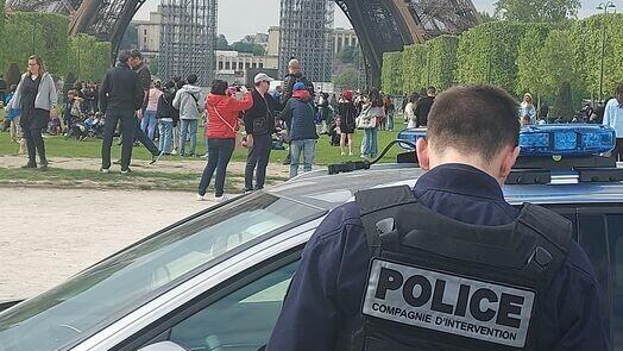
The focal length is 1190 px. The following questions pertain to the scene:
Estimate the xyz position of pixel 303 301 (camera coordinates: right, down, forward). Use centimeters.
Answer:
(-1, 22, 212)

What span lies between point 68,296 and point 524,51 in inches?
2825

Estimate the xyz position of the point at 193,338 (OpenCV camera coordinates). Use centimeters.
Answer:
(-25, 35, 254)

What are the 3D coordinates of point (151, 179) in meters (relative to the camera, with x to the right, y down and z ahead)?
(-2.38, 0.05, 17.70)

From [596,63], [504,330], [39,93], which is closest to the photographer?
[504,330]

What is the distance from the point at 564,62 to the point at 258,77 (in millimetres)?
57685

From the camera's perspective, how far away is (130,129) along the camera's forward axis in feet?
60.5

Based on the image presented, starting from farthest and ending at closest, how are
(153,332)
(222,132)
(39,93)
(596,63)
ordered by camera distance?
(596,63) > (39,93) > (222,132) > (153,332)

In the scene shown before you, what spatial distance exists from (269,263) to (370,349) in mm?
507

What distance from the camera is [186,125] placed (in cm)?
2370

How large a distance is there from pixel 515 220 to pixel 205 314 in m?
0.75

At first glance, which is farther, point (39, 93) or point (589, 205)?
point (39, 93)

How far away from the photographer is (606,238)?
2661 millimetres

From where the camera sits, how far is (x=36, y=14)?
72.4 metres

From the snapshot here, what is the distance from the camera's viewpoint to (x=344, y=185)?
10.2ft

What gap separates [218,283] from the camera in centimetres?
251

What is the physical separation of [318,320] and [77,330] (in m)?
0.83

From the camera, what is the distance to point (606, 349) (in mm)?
2167

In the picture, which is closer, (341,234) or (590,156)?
(341,234)

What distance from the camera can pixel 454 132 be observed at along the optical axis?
88.1 inches

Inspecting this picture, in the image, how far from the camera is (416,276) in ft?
6.75

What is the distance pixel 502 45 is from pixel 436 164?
72161 mm
